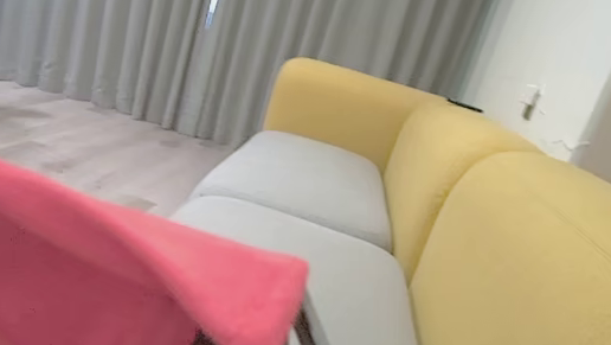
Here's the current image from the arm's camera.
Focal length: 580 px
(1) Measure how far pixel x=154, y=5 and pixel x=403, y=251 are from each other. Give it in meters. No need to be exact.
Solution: Taking depth into account, pixel x=154, y=5 and pixel x=403, y=251 are 2.5 m apart.
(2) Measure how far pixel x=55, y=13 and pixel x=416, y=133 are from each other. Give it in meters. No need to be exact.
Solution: Taking depth into account, pixel x=55, y=13 and pixel x=416, y=133 are 2.5 m apart.
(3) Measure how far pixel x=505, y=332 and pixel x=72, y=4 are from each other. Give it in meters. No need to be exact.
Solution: Taking depth into account, pixel x=505, y=332 and pixel x=72, y=4 are 3.4 m apart.
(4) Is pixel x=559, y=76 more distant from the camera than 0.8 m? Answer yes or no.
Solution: Yes
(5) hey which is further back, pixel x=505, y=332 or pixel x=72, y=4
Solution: Depth comparison of pixel x=505, y=332 and pixel x=72, y=4: the farther is pixel x=72, y=4.
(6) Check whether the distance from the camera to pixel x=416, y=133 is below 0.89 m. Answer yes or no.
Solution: No
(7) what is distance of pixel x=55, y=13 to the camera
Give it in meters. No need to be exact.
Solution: The estimated depth of pixel x=55, y=13 from the camera is 3.5 m.
